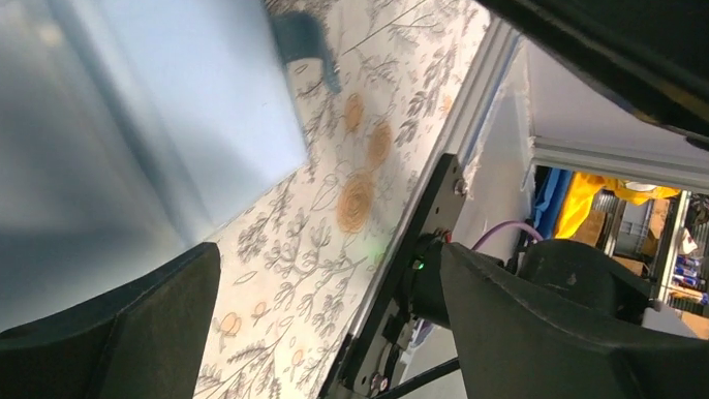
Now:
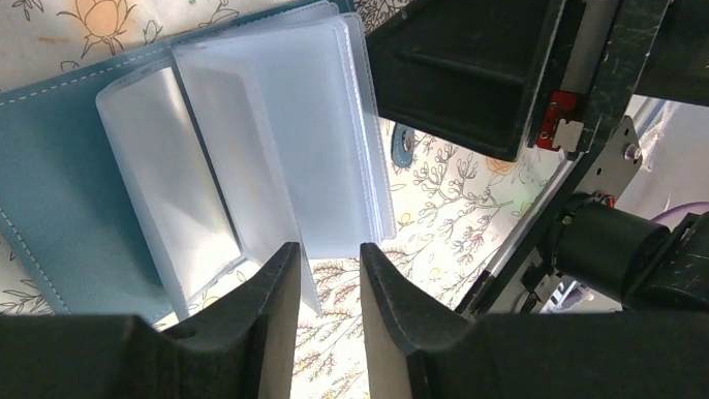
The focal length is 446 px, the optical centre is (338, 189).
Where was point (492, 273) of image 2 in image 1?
[354, 334]
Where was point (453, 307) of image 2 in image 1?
[320, 384]
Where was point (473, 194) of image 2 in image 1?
[330, 261]
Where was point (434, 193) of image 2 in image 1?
[289, 272]
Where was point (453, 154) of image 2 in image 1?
[305, 224]
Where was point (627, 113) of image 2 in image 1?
[452, 150]
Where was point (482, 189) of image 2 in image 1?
[337, 253]
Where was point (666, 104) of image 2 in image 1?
[478, 138]
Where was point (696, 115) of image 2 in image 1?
[497, 143]
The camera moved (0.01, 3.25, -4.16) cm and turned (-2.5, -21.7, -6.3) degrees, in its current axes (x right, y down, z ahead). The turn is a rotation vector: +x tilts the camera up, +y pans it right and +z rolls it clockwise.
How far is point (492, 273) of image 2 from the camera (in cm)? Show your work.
Match in image 1: (354, 334)
Lens distortion: small
Without the rotation = (354, 334) rotated by (2.5, 21.7, 6.3) degrees = (515, 334)
Shift in y = 334 - 273 = 61 px
Pixels from centre = 334 - 189 = 145 px
Depth = (focal length * move down - pixels from centre * move ahead) / shift = (446 * 3.25 - 145 * (-4.16)) / 61 = (1449.5 - (-603.2)) / 61 = 2052.7 / 61 = 33.7 cm
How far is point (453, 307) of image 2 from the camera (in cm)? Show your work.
Match in image 1: (320, 384)
Lens distortion: small
Without the rotation = (320, 384) rotated by (2.5, 21.7, 6.3) degrees = (472, 376)
Shift in y = 376 - 307 = 69 px
Pixels from centre = 376 - 189 = 187 px
Depth = (focal length * move down - pixels from centre * move ahead) / shift = (446 * 3.25 - 187 * (-4.16)) / 69 = (1449.5 - (-777.92)) / 69 = 2227.42 / 69 = 32.3 cm
